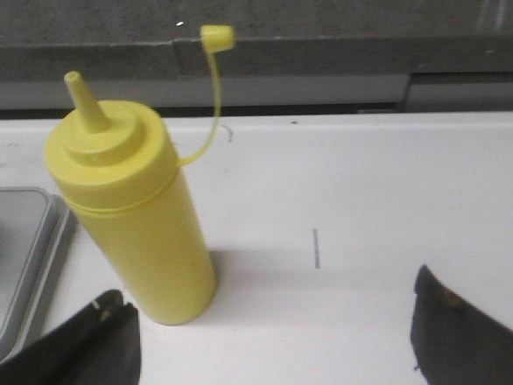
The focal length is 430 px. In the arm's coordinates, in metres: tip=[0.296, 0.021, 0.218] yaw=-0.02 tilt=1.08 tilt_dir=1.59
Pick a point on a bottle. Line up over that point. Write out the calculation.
Bottle: pixel (130, 206)
Going straight down, the gripper lands: below the picture
Gap right in the picture ≈ -0.072 m
Gap up in the picture ≈ 0.084 m
Picture right, in the arm's axes = (cos(yaw), sin(yaw)) = (cos(-0.02), sin(-0.02)) = (1.000, -0.020)
Picture up, in the arm's axes = (-sin(yaw), cos(yaw)) = (0.020, 1.000)
Move = gap right × picture right + gap up × picture up = -0.072 × (1.000, -0.020) + 0.084 × (0.020, 1.000) = (-0.070, 0.085) m
Goal = tip + move = (0.296, 0.021) + (-0.070, 0.085) = (0.226, 0.106) m
Length of the move = √((-0.070)² + 0.085²) = 0.110 m
Lined up before the move (within 0.02 m)? 0.110 ≥ 0.02, so no
